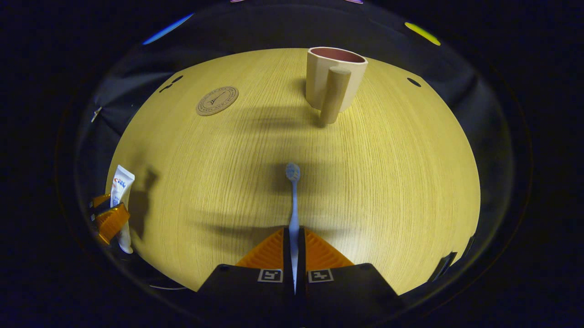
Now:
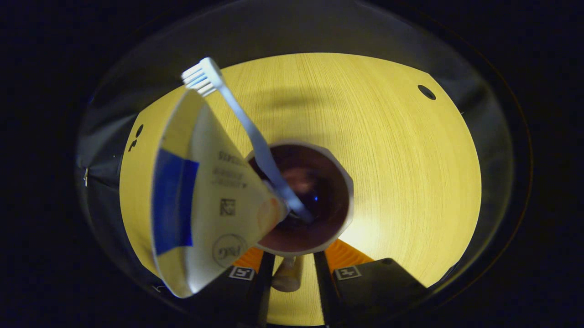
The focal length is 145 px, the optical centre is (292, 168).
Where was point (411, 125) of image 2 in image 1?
[398, 88]
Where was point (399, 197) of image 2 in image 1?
[398, 115]
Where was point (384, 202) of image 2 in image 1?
[388, 114]
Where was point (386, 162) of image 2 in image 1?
[383, 96]
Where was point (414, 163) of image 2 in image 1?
[403, 103]
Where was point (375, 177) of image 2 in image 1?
[377, 100]
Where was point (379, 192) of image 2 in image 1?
[382, 107]
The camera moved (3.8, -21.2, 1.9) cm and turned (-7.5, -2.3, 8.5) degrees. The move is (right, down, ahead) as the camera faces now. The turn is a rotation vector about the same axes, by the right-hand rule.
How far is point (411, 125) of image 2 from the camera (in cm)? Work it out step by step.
In image 1: (398, 88)
Lens distortion: too large to triangulate
Depth by eye ≈ 17.4 cm
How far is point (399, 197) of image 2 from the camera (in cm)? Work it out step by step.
In image 1: (398, 115)
Lens distortion: too large to triangulate
Depth by eye ≈ 15.7 cm
